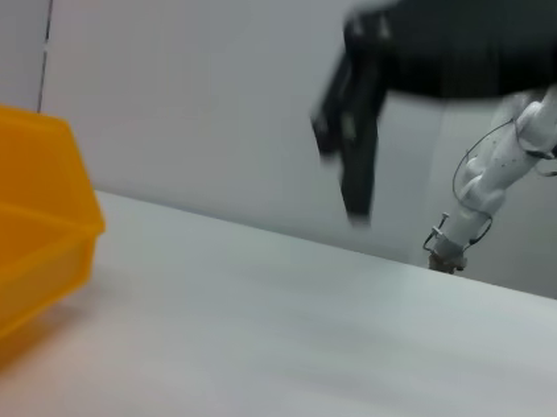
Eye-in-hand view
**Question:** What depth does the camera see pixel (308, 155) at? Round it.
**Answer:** about 79 centimetres

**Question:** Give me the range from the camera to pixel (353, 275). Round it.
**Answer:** about 70 centimetres

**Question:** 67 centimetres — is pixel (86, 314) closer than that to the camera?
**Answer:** yep

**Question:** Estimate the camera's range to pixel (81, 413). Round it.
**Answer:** about 40 centimetres

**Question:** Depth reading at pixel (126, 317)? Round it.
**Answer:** about 52 centimetres

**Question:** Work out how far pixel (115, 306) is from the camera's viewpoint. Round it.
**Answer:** about 54 centimetres

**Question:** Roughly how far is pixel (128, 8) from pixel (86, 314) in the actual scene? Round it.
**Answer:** about 38 centimetres

